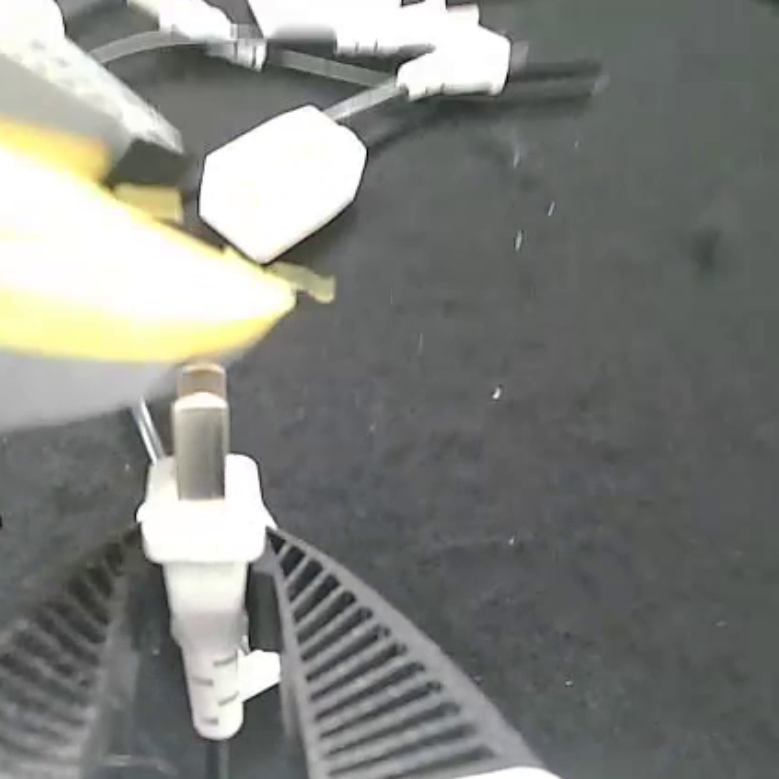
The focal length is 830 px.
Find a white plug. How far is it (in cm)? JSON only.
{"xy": [284, 177], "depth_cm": 25.3}
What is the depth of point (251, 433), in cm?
22.1
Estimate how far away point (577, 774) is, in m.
0.191
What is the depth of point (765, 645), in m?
0.213
